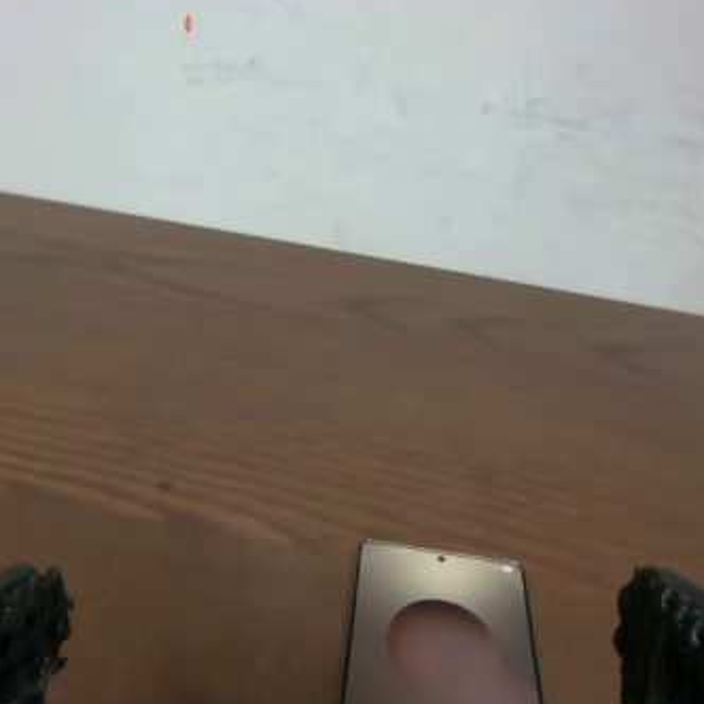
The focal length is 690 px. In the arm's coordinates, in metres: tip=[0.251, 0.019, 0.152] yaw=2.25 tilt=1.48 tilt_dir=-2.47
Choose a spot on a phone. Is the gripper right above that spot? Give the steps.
Phone: at (440, 666)
Going straight down, the gripper lands: below the picture
Gap right in the picture ≈ 0.062 m
Gap up in the picture ≈ 0.107 m
Picture right, in the arm's axes = (cos(yaw), sin(yaw)) = (cos(2.25), sin(2.25)) = (-0.628, 0.778)
Picture up, in the arm's axes = (-sin(yaw), cos(yaw)) = (-0.778, -0.628)
Move = gap right · picture right + gap up · picture up = 0.062 · (-0.628, 0.778) + 0.107 · (-0.778, -0.628) = (-0.122, -0.019) m
Target = tip + move = (0.251, 0.019) + (-0.122, -0.019) = (0.129, 0.000) m
Distance to move = √((-0.122)² + (-0.019)²) = 0.123 m
Lined up (within 0.02 m)? 0.123 ≥ 0.02, so no
